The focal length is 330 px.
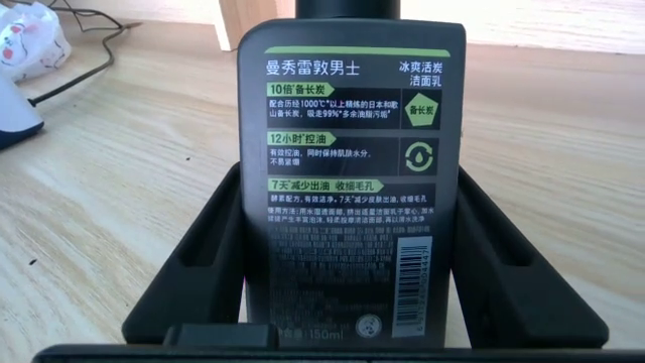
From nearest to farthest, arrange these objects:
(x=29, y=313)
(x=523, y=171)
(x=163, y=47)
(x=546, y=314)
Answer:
(x=546, y=314)
(x=29, y=313)
(x=523, y=171)
(x=163, y=47)

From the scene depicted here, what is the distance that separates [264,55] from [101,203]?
0.188 m

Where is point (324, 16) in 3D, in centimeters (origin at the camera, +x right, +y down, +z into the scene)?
(0.1, -4.5, 8.7)

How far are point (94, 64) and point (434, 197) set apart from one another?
21.15 inches

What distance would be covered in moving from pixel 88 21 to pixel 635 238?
0.944 metres

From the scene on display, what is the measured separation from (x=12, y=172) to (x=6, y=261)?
0.107 meters

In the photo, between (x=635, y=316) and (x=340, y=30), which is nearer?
(x=340, y=30)

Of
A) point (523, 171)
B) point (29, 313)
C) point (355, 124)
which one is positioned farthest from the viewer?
point (523, 171)

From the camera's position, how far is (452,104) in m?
0.087

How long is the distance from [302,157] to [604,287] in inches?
5.68

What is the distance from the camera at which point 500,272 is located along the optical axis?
7.4cm

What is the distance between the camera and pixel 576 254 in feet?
0.495

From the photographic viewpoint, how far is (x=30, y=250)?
0.613ft

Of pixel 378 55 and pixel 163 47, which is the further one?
pixel 163 47

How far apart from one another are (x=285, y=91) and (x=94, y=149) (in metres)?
0.253

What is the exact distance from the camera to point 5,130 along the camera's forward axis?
0.902ft

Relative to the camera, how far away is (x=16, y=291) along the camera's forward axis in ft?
0.545

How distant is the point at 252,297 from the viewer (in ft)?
0.314

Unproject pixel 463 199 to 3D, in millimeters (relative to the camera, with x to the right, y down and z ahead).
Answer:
(42, 4, 97)

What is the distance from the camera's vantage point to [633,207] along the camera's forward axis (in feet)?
0.551

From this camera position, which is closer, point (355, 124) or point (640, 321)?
point (355, 124)

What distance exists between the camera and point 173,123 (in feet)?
0.943

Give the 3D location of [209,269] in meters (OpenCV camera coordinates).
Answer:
(-0.026, 0.020, 0.076)
